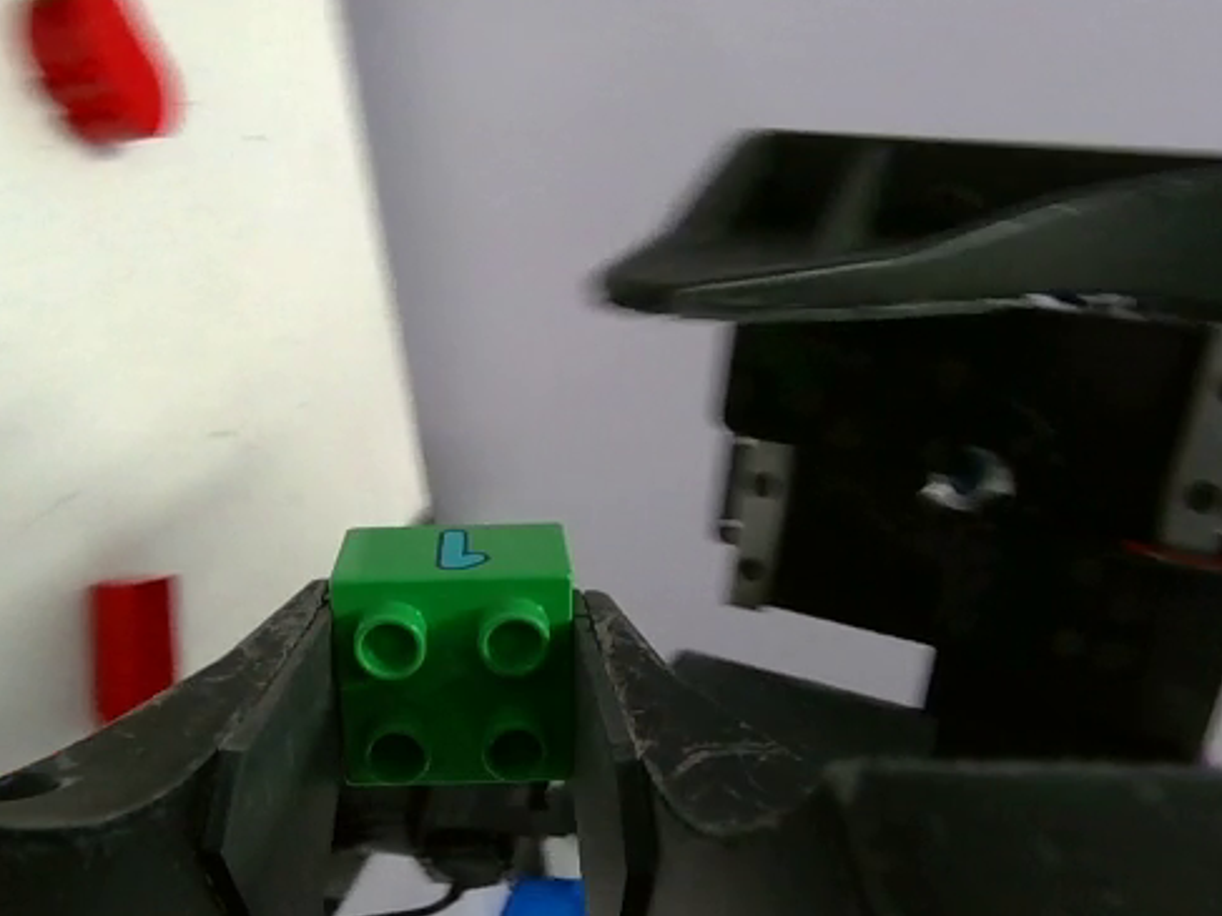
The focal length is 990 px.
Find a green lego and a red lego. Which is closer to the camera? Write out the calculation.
Green lego: pixel (455, 658), depth ≈ 13.0 cm
Red lego: pixel (104, 69), depth ≈ 37.6 cm
Depths: 13.0 < 37.6
Closer: green lego
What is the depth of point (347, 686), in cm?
13.2
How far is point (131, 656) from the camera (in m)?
0.41
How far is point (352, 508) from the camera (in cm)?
64.0
